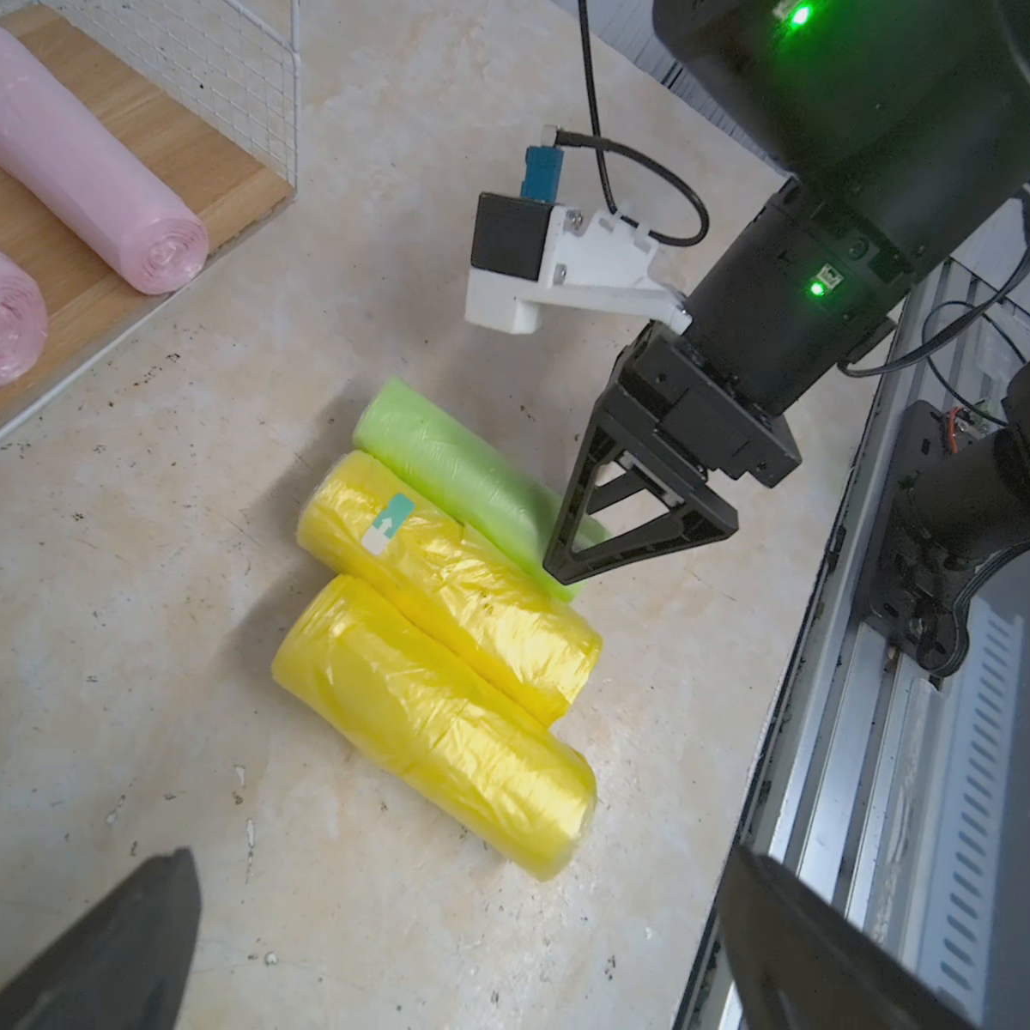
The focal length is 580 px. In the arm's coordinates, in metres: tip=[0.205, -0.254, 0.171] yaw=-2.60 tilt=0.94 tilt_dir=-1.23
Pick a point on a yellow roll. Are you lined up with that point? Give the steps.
Yellow roll: at (385, 684)
Where the gripper would land if it went straight down: (345, 853)
Error right in the image ≈ 0.007 m
Error up in the image ≈ 0.054 m
Image right, in the arm's axes = (cos(yaw), sin(yaw)) = (cos(-2.60), sin(-2.60)) = (-0.857, -0.516)
Image up, in the arm's axes = (-sin(yaw), cos(yaw)) = (0.516, -0.857)
Move = error right × image right + error up × image up = 0.007 × (-0.857, -0.516) + 0.054 × (0.516, -0.857) = (0.022, -0.050) m
Goal = tip + move = (0.205, -0.254) + (0.022, -0.050) = (0.227, -0.304) m
Distance to move = √(0.022² + (-0.050)²) = 0.055 m
Lined up (within 0.02 m)? 0.055 ≥ 0.02, so no
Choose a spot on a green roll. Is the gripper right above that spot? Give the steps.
Green roll: at (408, 434)
Where the gripper would land if it went straight down: (345, 853)
Error right in the image ≈ 0.013 m
Error up in the image ≈ 0.160 m
Image right, in the arm's axes = (cos(yaw), sin(yaw)) = (cos(-2.60), sin(-2.60)) = (-0.857, -0.516)
Image up, in the arm's axes = (-sin(yaw), cos(yaw)) = (0.516, -0.857)
Move = error right × image right + error up × image up = 0.013 × (-0.857, -0.516) + 0.160 × (0.516, -0.857) = (0.071, -0.144) m
Goal = tip + move = (0.205, -0.254) + (0.071, -0.144) = (0.276, -0.398) m
Distance to move = √(0.071² + (-0.144)²) = 0.161 m
Lined up (within 0.02 m)? 0.161 ≥ 0.02, so no
